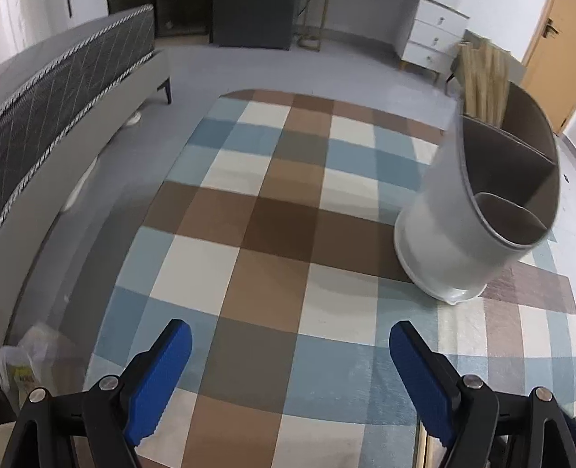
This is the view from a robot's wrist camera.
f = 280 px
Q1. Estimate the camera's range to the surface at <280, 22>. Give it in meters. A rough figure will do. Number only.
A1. 1.31

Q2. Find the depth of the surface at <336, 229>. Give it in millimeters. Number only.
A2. 267

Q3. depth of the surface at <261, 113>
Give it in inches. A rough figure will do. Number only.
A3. 15

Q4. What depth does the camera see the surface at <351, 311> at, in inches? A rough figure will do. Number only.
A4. 9

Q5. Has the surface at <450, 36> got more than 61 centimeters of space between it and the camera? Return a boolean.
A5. True

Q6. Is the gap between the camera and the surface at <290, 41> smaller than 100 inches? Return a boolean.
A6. True

